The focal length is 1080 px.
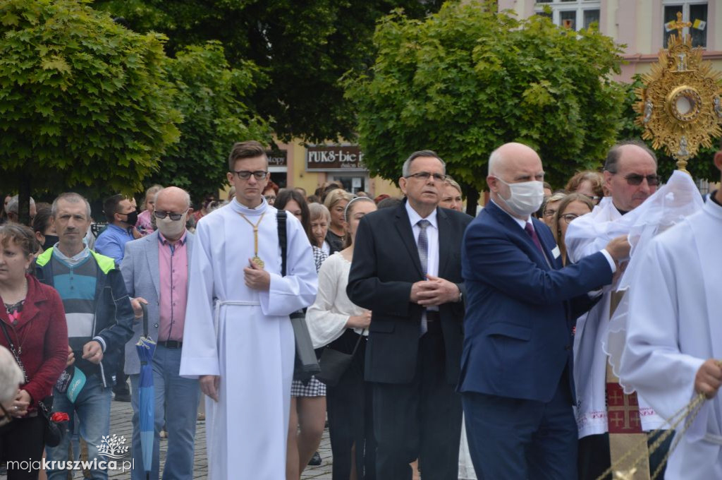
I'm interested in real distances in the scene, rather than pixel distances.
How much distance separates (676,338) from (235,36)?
24.3 meters

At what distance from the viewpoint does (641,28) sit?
105ft

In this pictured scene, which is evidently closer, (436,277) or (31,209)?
(436,277)

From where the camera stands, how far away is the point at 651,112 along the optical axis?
9969 millimetres

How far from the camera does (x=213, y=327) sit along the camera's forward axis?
265 inches

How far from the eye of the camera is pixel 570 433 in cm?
512

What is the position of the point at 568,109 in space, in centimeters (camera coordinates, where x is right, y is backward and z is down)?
(334, -1742, -211)

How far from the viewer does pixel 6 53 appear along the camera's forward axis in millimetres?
12320

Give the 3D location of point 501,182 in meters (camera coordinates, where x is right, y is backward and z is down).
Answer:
(0.68, -5.24, -0.28)

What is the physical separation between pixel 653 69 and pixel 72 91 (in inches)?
258

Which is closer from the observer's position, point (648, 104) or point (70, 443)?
point (70, 443)

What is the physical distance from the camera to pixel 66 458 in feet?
24.2

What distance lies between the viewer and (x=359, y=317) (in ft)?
24.9

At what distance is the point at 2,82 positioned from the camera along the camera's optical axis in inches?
480

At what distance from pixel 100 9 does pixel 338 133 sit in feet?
31.7

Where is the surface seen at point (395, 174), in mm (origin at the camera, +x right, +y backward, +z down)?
(602, -18672, -1125)

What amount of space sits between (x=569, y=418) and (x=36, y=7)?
31.4 ft

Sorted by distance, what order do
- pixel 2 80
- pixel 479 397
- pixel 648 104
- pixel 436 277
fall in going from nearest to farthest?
pixel 479 397 → pixel 436 277 → pixel 648 104 → pixel 2 80

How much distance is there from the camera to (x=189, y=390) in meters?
7.84

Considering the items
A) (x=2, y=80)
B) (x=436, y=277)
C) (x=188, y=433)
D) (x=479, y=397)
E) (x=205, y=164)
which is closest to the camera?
(x=479, y=397)

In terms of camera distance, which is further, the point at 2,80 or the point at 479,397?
the point at 2,80

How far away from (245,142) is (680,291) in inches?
160

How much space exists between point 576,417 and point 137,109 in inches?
346
